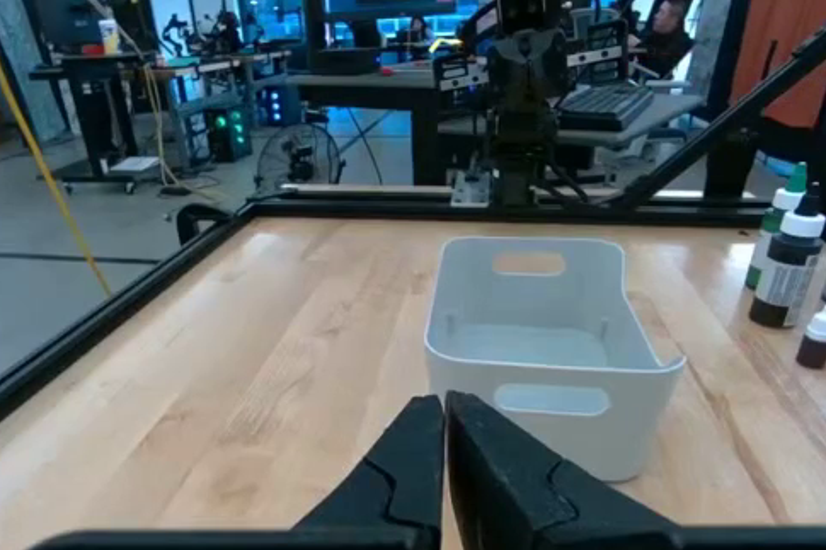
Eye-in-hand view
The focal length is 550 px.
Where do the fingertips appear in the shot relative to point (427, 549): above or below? Above.
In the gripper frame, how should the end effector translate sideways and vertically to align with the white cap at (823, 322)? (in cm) 31.5 cm right / 9.3 cm down.
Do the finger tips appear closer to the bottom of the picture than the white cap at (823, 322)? Yes.
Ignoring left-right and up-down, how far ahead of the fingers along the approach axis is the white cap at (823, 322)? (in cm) 28.5 cm.
